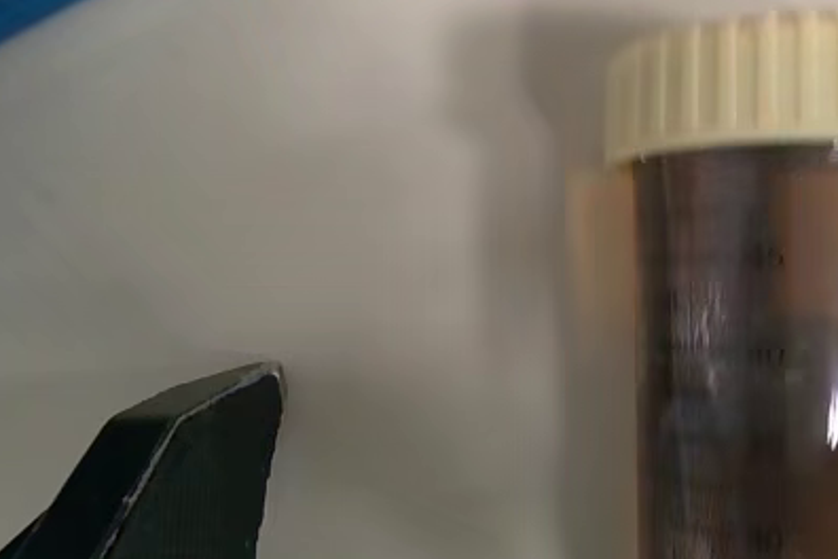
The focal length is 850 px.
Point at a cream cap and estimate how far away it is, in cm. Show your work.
Location: (777, 77)
Edges: (773, 13), (778, 145)
Apparent size = sqrt((778 - 773)**2 + (145 - 13)**2) = 132 px
Real size ~ 1.2 cm
Distance from the camera = focal length * real size / apparent size = 850 * 1.2 / 132 = 7.7 cm
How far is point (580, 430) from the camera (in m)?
0.106
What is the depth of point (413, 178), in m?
0.106
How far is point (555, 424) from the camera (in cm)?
10.6
